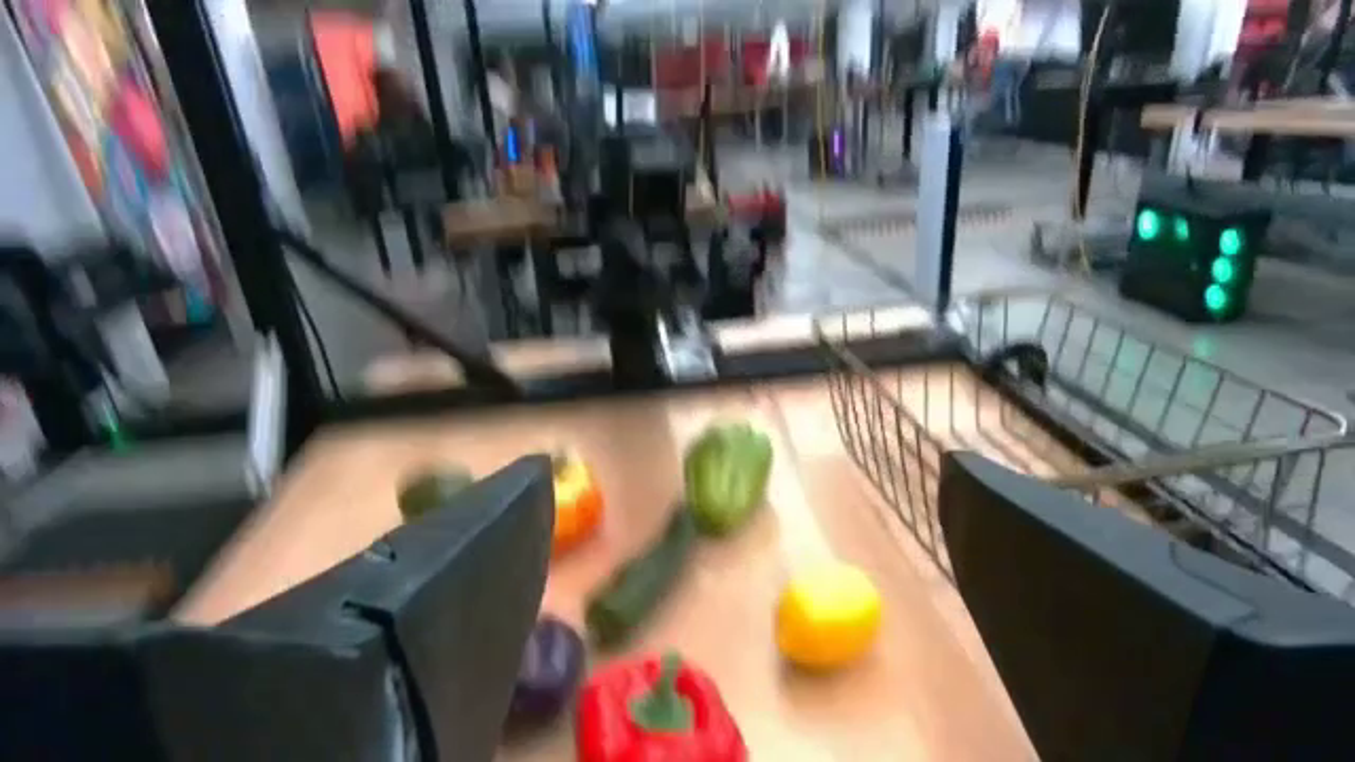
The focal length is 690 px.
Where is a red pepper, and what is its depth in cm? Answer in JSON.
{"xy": [651, 716], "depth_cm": 29.4}
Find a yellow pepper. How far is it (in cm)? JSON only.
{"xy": [830, 595], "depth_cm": 39.6}
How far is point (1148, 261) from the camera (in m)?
3.72
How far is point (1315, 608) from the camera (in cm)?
6.1
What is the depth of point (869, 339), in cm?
86.5
